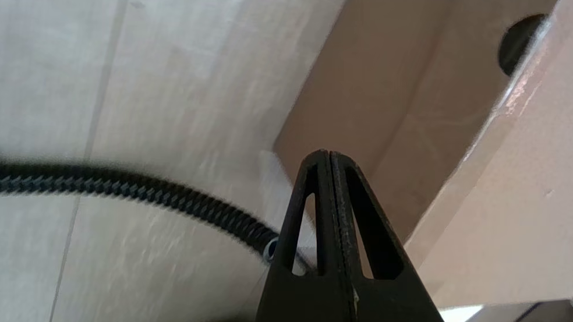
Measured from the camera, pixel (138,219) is 35.0 centimeters away.
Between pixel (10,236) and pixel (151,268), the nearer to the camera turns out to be pixel (10,236).
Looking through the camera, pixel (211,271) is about 42.0 centimeters away.
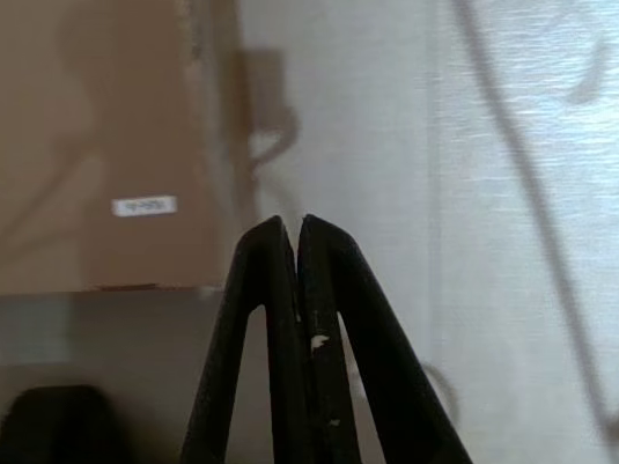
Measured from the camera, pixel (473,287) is 62.2 centimeters away.
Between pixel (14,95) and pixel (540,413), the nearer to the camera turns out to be pixel (14,95).
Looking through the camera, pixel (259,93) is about 60.0 centimeters away.
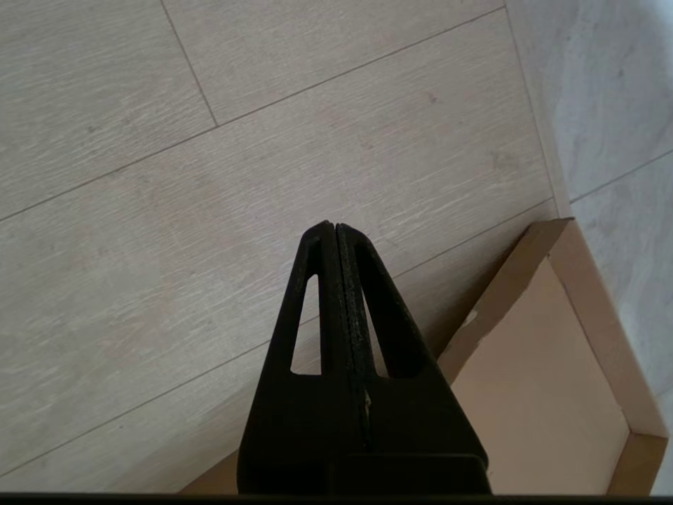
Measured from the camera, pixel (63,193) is 36.5 centimeters away.
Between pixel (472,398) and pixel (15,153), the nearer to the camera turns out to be pixel (15,153).
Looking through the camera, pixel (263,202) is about 41.8 centimeters away.
